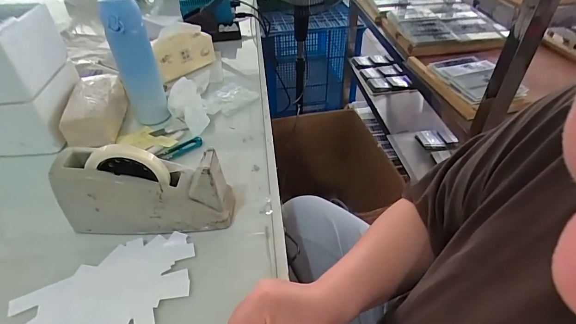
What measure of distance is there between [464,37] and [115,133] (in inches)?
41.43

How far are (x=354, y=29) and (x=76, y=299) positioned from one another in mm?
1719

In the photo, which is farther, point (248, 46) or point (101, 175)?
point (248, 46)

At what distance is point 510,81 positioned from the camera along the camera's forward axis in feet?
2.119

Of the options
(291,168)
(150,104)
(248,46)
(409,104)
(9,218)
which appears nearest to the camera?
(9,218)

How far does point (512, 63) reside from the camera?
624mm

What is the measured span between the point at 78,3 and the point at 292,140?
2.868 ft

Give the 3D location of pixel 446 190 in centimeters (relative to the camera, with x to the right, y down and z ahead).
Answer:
(16.0, 2.8, 34.8)

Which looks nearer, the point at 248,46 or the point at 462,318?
the point at 462,318

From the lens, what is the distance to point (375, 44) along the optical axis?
1.868 meters

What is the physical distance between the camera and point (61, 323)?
1.230 feet

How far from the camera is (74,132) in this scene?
58.4 cm

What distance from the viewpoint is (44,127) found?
0.576 meters

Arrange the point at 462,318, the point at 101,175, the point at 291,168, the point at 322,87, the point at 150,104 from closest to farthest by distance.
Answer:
1. the point at 462,318
2. the point at 101,175
3. the point at 150,104
4. the point at 291,168
5. the point at 322,87

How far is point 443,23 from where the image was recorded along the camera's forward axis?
1.132 metres

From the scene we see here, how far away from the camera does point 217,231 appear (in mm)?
472

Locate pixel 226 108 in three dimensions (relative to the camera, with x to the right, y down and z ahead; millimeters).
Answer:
(-122, -107, 689)

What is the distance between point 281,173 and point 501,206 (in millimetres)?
981

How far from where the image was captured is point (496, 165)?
27.7 centimetres

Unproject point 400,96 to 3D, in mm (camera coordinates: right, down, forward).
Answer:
(468, -274, 1436)

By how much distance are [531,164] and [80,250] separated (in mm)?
506

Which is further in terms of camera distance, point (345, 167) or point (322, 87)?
point (322, 87)

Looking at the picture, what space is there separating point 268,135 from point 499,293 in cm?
46.9
